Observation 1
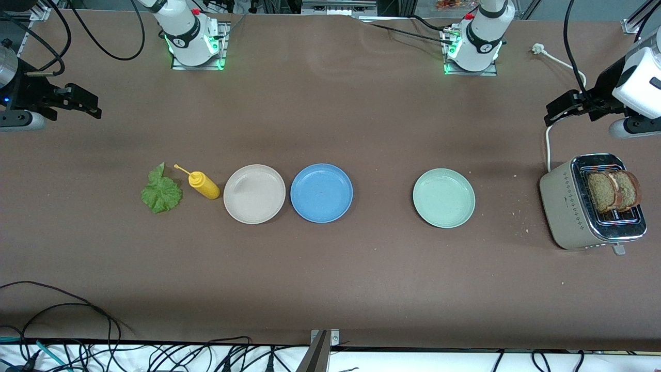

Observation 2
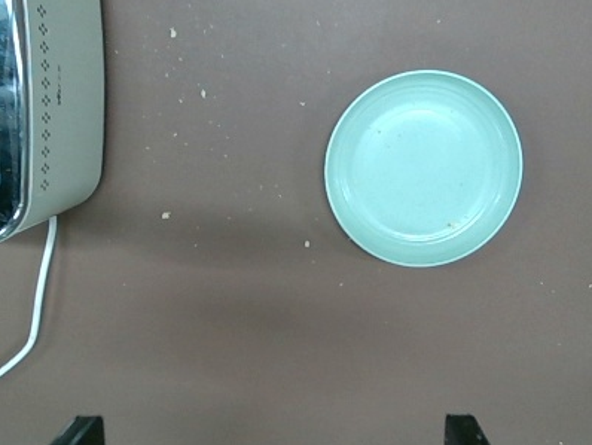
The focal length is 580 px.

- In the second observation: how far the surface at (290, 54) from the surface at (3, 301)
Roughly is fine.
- 41 centimetres
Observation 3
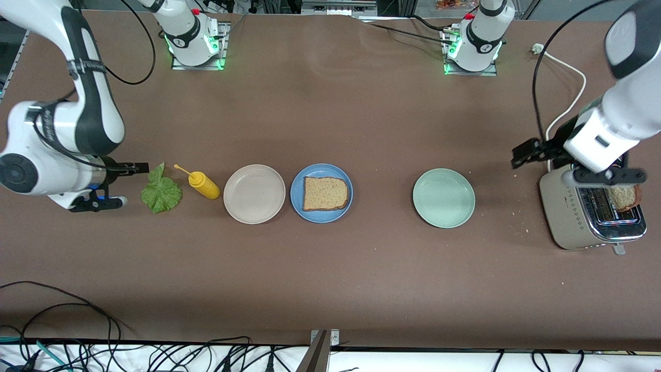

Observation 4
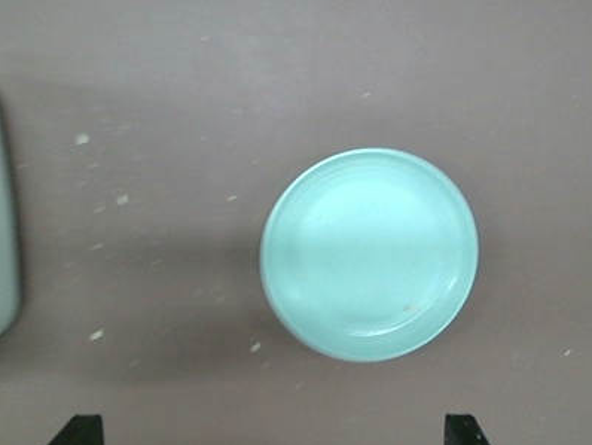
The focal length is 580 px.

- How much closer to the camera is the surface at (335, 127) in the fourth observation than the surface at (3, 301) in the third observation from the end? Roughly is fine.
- 10 centimetres
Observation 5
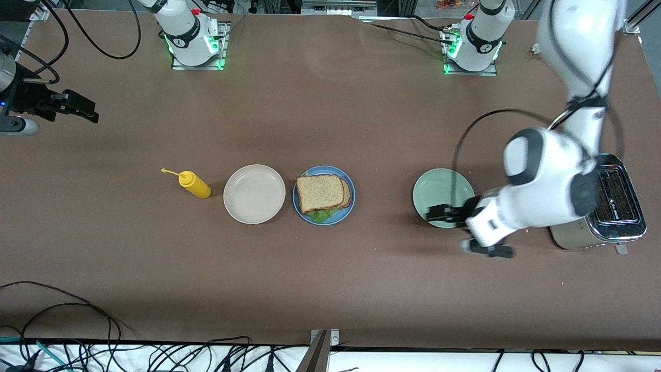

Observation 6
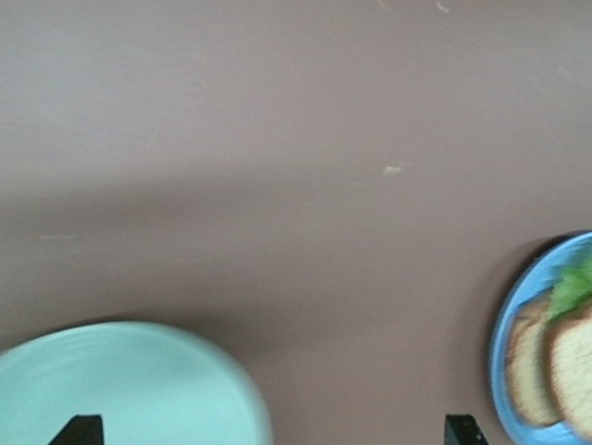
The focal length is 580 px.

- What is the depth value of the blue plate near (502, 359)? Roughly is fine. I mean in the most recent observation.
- 43 centimetres
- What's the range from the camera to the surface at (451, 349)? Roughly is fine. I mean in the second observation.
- 63 centimetres
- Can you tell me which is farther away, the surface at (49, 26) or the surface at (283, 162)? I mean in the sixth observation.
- the surface at (283, 162)
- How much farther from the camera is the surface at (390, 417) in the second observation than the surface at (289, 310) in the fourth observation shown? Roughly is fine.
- 11 centimetres
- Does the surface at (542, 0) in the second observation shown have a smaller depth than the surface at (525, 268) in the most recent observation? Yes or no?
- no
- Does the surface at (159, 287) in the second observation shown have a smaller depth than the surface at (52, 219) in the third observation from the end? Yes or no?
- no
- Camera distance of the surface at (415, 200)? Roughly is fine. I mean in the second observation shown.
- 59 centimetres
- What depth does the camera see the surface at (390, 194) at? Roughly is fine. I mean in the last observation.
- 39 centimetres
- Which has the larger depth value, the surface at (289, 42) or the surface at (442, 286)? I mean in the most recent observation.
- the surface at (442, 286)
